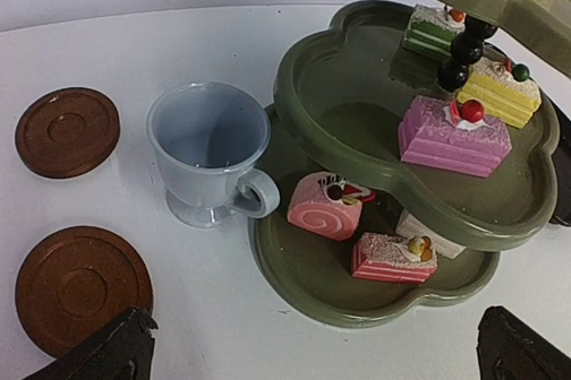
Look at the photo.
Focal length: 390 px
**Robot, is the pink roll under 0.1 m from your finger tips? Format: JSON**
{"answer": false}

